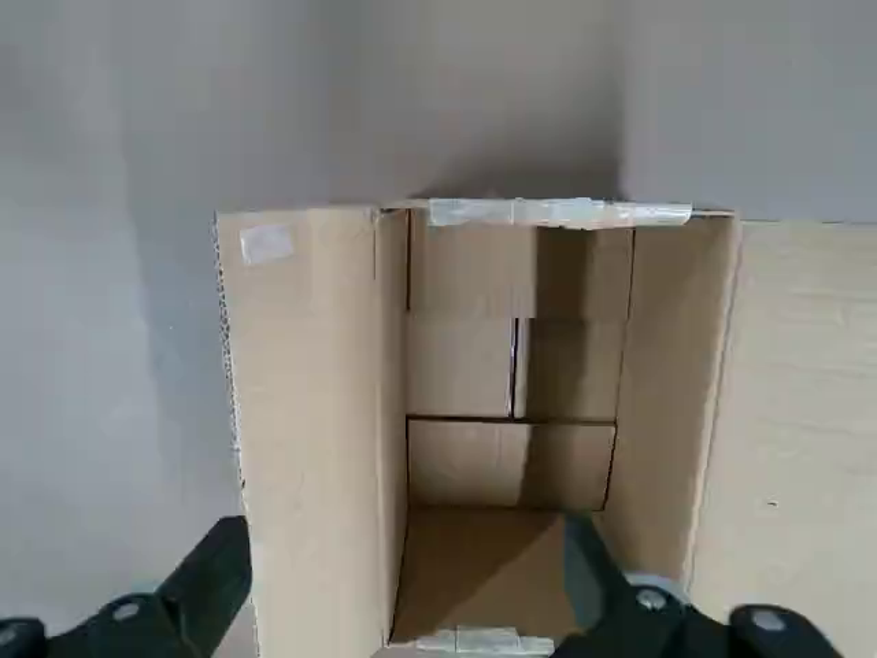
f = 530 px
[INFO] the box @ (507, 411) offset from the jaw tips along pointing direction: 14.9 in
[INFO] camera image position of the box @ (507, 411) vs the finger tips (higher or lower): higher
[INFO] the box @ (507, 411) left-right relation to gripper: right
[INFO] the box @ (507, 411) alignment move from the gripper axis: right by 3.0 in, down by 2.8 in
